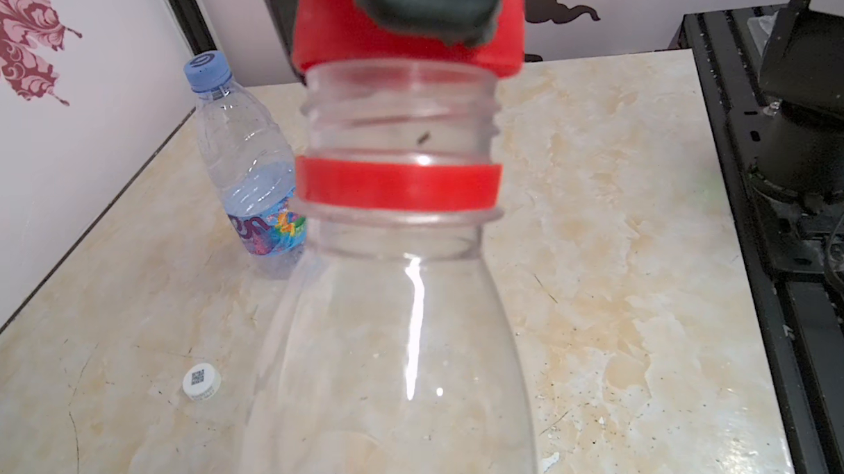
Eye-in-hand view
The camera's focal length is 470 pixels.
From the image, the width of the blue bottle is estimated at 6.9 cm.
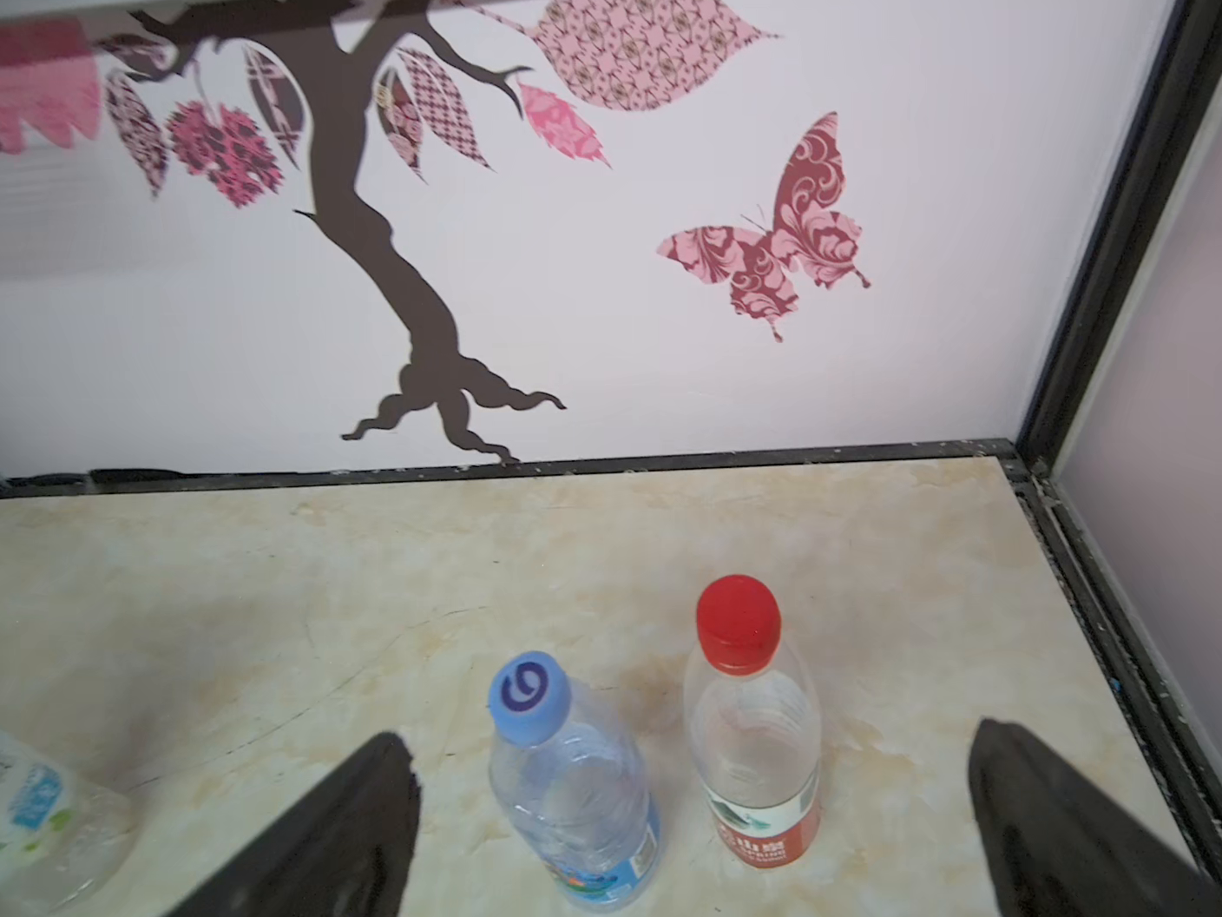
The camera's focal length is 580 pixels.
From the image, the width of the red cap @ (739, 622) is estimated at 3.1 cm.
